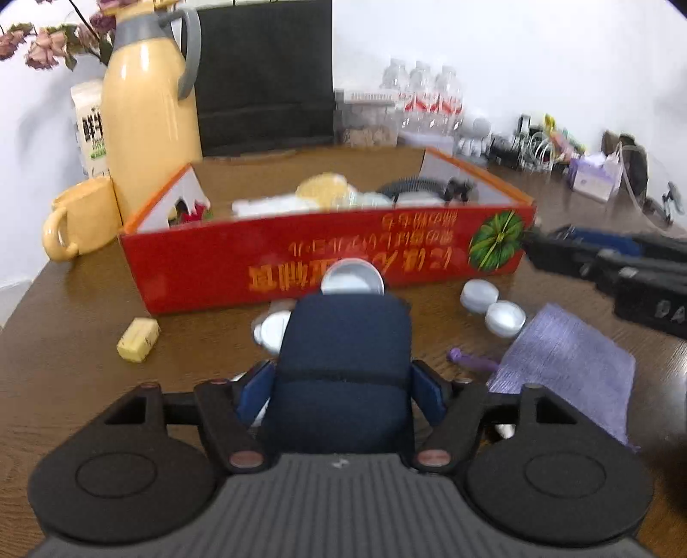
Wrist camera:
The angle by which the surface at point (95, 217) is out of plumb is 1 degree.
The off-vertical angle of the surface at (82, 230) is 1 degree.
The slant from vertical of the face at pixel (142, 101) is 4 degrees.
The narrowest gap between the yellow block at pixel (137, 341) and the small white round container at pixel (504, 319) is 23.3 centimetres.
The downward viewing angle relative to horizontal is 34 degrees.
